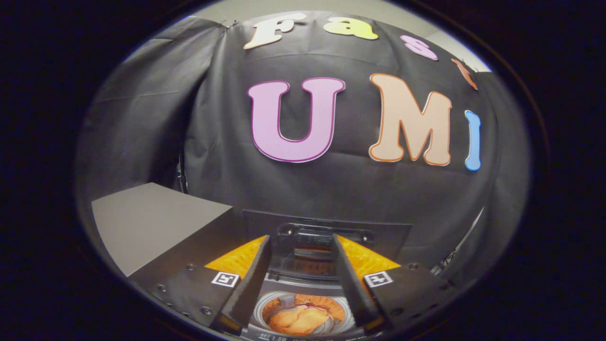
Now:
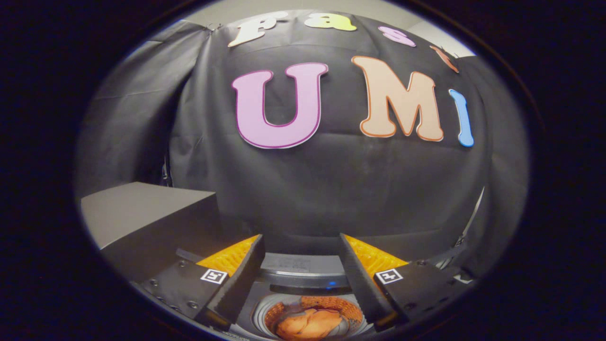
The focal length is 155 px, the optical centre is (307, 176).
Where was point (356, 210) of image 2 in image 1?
[356, 223]
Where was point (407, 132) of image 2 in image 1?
[414, 157]
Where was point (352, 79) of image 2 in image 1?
[368, 97]
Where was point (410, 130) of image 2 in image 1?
[417, 155]
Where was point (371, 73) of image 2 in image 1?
[388, 93]
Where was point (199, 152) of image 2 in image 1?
[213, 156]
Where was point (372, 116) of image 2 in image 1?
[382, 140]
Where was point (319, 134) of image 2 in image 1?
[330, 153]
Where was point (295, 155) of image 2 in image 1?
[306, 169]
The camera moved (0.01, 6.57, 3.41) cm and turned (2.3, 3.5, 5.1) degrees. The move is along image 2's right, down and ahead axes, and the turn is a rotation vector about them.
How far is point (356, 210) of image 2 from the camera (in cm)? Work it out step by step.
In image 1: (356, 223)
Lens distortion: too large to triangulate
Depth: about 45.2 cm
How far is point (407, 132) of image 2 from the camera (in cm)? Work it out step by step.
In image 1: (414, 157)
Lens distortion: too large to triangulate
Depth: about 35.8 cm
